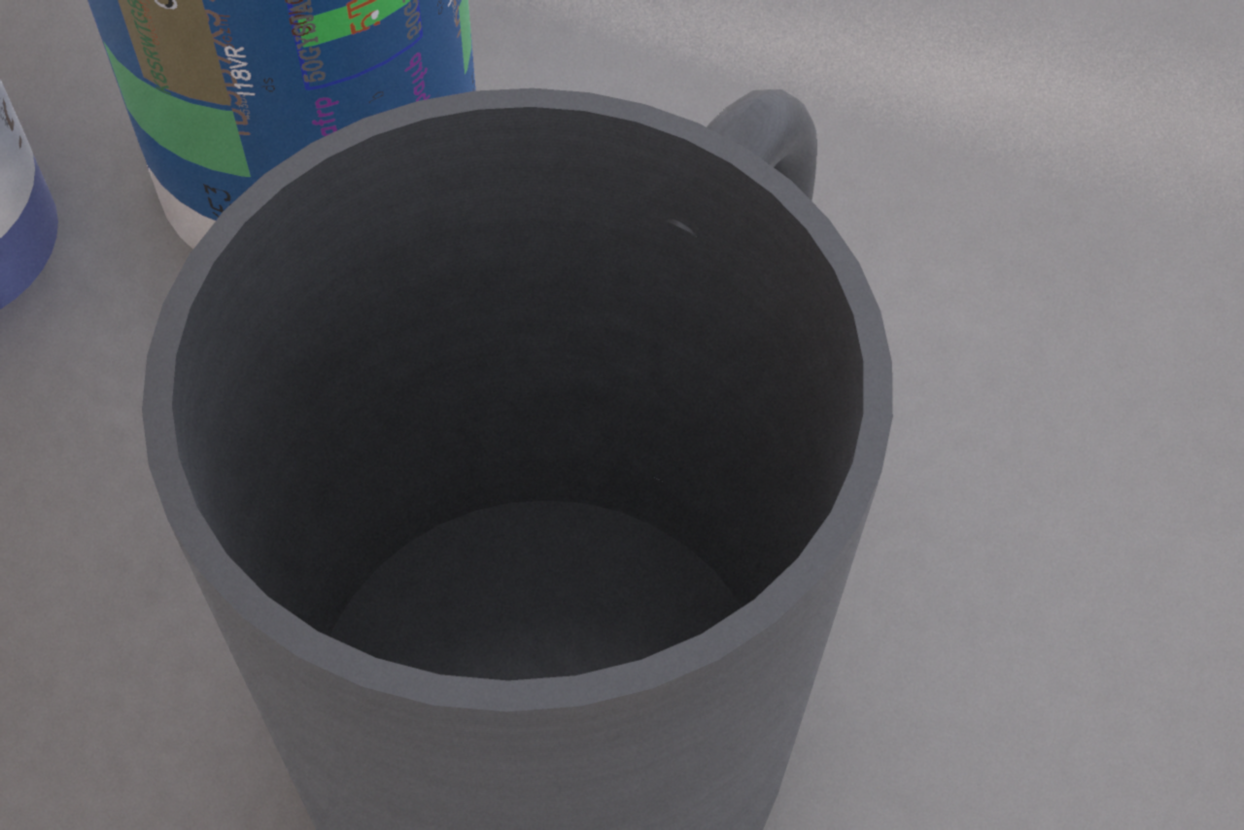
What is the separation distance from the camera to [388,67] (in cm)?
24.9

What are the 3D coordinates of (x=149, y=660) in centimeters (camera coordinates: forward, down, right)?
(24.5, 3.9, -7.6)

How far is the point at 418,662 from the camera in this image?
0.241 m

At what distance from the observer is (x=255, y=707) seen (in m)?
0.241

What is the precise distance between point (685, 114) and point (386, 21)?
0.086m

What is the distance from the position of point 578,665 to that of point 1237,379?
0.133 m

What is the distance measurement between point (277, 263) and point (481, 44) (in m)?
0.155

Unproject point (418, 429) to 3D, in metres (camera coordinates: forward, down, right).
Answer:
(0.229, 0.002, -0.030)

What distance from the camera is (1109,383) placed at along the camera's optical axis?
0.911 ft

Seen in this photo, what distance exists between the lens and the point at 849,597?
0.254 m

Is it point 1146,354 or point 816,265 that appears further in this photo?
point 1146,354

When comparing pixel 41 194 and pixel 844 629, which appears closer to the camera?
pixel 844 629

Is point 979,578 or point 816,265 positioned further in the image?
point 979,578

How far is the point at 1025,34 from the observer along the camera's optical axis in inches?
12.82

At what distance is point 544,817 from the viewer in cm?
16.5

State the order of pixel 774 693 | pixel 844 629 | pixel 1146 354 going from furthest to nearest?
pixel 1146 354
pixel 844 629
pixel 774 693

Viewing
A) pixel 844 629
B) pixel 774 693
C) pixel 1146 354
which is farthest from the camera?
pixel 1146 354

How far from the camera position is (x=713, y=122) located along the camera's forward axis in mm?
197

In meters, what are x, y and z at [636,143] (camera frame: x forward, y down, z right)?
(0.181, -0.032, 0.002)

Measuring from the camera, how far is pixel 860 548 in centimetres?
25.8

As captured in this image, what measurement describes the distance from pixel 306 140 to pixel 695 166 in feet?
0.320

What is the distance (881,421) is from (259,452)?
0.081 m

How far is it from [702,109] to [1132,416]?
0.344ft
